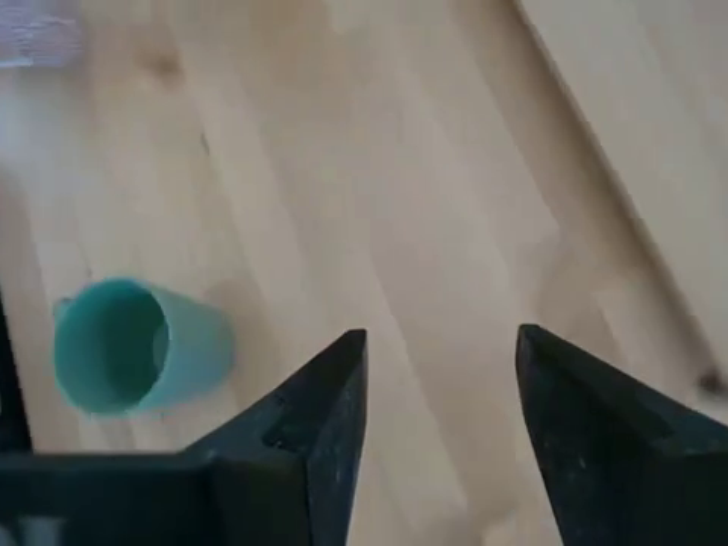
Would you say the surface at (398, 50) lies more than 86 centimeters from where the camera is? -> no
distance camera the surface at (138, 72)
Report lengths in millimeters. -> Around 480 millimeters.
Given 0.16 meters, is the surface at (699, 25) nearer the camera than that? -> no
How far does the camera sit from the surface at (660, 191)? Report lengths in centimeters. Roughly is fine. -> Roughly 30 centimeters from the viewpoint.
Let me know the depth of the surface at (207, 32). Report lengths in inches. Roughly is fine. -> It's roughly 18 inches from the lens.
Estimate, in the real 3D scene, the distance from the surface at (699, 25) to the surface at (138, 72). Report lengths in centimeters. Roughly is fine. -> My estimate is 47 centimeters.
